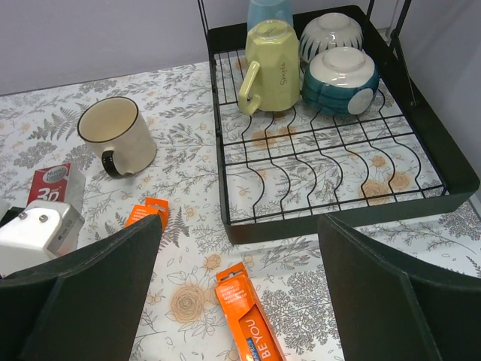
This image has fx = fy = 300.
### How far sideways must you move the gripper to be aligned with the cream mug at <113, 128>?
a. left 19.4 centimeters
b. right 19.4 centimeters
a.

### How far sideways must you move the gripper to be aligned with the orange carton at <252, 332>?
right 1.4 centimeters

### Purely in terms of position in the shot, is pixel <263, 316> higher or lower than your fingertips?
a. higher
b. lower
b.

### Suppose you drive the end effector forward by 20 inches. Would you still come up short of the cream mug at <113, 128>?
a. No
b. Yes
a.

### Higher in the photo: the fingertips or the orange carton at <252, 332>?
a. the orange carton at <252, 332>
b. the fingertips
b.

